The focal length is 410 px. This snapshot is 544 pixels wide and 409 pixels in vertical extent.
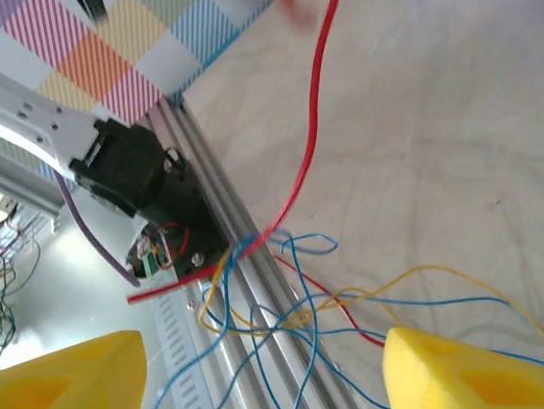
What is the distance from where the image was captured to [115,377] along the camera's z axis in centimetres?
7.7

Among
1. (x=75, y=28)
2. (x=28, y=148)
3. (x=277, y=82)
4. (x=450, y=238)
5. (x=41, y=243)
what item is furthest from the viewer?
(x=41, y=243)

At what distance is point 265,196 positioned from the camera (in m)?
0.448

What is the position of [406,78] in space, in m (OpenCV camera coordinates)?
(0.135, -0.126, 0.410)

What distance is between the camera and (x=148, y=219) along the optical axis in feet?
1.530

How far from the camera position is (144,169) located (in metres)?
0.415

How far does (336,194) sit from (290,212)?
0.051 m

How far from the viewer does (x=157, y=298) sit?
46.8 cm

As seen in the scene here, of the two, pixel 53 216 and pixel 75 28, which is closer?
pixel 75 28

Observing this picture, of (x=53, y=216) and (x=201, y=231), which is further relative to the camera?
(x=53, y=216)

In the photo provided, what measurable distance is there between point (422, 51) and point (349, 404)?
0.336m

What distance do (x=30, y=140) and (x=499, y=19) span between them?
455 millimetres

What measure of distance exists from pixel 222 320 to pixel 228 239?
0.090 metres

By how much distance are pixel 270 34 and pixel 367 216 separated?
37.9 centimetres

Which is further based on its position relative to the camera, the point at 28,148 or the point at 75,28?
the point at 75,28

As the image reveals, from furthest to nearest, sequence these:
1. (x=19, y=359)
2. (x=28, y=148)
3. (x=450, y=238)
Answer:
(x=19, y=359), (x=28, y=148), (x=450, y=238)

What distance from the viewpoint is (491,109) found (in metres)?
0.340

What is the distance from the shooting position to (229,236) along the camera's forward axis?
450 millimetres

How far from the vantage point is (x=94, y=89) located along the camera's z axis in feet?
2.234

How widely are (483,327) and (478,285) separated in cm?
2.8

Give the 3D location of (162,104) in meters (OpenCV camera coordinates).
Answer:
(-0.197, -0.178, 0.722)

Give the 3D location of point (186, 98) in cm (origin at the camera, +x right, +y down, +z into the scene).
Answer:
(-14.4, -17.8, 67.9)

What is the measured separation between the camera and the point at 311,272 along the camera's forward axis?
0.365m
